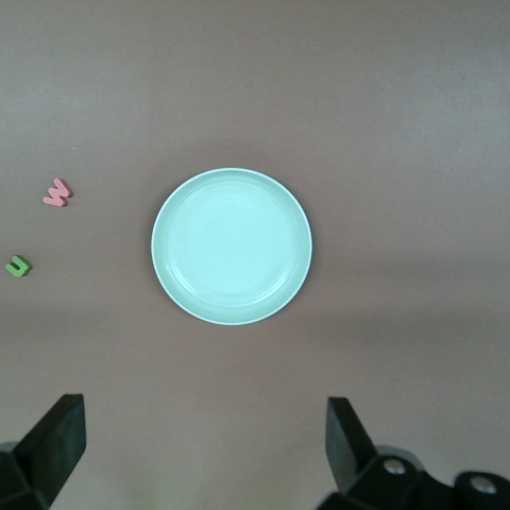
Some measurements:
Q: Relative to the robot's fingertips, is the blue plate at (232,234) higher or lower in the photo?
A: higher
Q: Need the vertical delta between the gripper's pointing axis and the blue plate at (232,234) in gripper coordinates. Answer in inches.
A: 1.8 inches up
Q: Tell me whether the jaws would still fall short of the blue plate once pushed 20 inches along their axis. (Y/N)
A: N
